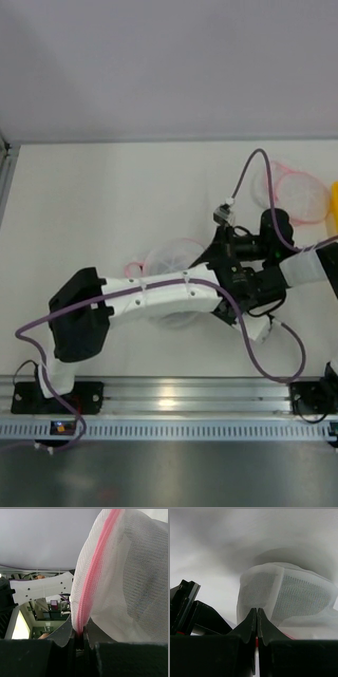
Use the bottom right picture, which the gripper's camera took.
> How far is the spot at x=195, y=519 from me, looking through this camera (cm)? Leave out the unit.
19.8
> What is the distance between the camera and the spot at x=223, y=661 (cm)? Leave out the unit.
3.1
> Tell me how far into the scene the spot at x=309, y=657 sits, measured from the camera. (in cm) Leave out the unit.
3.0
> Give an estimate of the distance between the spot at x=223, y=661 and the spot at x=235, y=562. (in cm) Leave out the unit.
24.1
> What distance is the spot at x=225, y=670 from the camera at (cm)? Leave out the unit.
3.0
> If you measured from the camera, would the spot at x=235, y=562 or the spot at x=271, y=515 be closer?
spot at x=271, y=515
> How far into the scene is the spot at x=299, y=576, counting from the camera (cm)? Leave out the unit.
16.6
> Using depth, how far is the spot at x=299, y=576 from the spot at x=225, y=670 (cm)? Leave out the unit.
15.3
